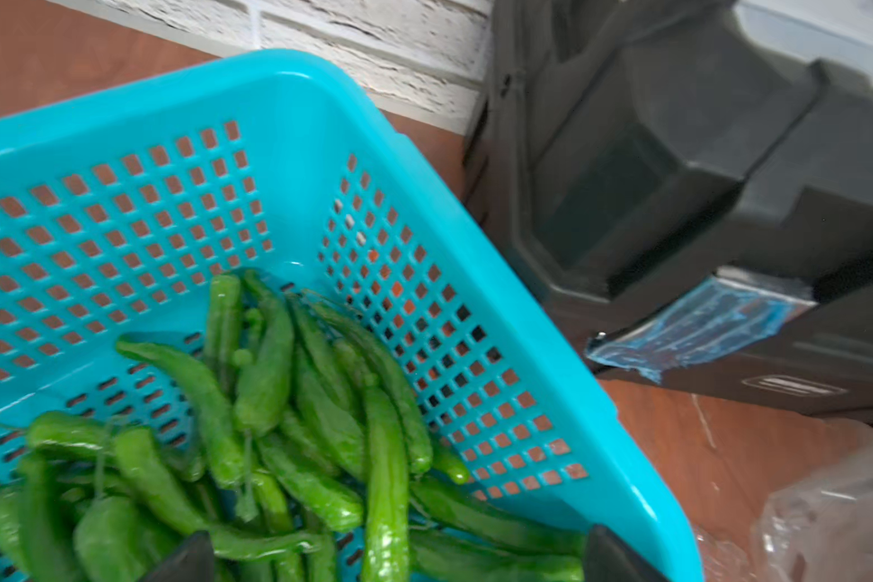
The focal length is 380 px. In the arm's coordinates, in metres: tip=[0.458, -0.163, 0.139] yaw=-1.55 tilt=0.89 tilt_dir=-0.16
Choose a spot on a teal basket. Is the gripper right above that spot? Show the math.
Teal basket: pixel (107, 98)
Spot straight below the gripper: (366, 520)
Gap right in the picture ~ -0.112 m
Gap up in the picture ~ 0.142 m
Picture right, in the arm's axes = (cos(yaw), sin(yaw)) = (cos(-1.55), sin(-1.55)) = (0.021, -1.000)
Picture up, in the arm's axes = (-sin(yaw), cos(yaw)) = (1.000, 0.021)
Move = gap right * picture right + gap up * picture up = -0.112 * (0.021, -1.000) + 0.142 * (1.000, 0.021) = (0.140, 0.115) m
Target = tip + move = (0.458, -0.163) + (0.140, 0.115) = (0.598, -0.048) m
Distance to move = sqrt(0.140**2 + 0.115**2) = 0.181 m
Lined up (within 0.02 m)? 0.181 >= 0.02, so no
